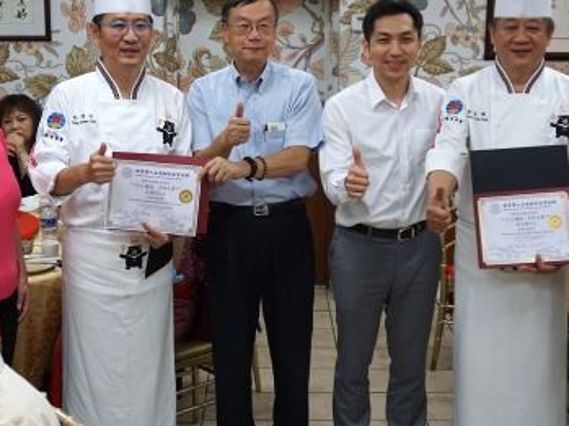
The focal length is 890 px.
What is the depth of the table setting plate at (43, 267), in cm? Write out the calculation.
Edge pixels: (25, 264), (57, 265)
Actual span ≈ 10.1 cm
Apparent span = sqrt((57 - 25)^2 + (265 - 264)^2) = 32 px
Distance = focal length * actual span / apparent span = 890 * 10.1 / 32 = 280.9 cm
